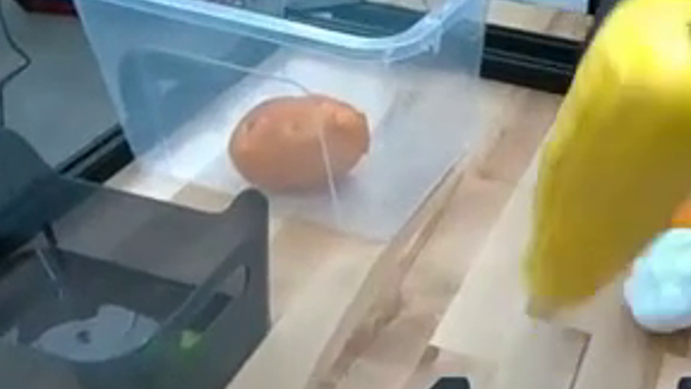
What's the spatial distance between the point at (121, 308) and the point at (41, 18)? Give it in inches. Roughly is fine. Answer: 110 in
Find the depth of the point at (291, 140). Give it in inches. Roughly is fine. Answer: 20 in
delta depth the point at (245, 135) vs the point at (562, 255)? Give it in inches. Roughly is fine. Answer: 14 in
